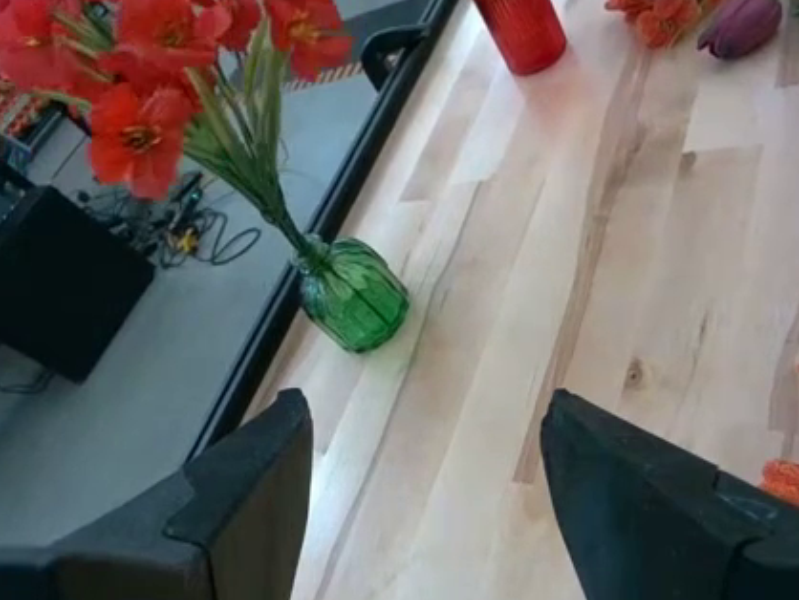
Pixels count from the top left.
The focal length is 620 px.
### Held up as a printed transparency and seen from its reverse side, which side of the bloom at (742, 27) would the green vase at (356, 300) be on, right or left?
Right

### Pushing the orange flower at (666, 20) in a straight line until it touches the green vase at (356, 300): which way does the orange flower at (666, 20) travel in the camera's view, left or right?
Left

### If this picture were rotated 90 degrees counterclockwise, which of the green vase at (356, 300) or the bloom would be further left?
The bloom

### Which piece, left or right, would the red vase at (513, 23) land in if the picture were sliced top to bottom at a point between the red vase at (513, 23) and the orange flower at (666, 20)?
Left

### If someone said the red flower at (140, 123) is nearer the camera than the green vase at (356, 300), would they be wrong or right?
Right

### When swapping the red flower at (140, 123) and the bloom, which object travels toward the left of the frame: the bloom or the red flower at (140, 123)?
The bloom

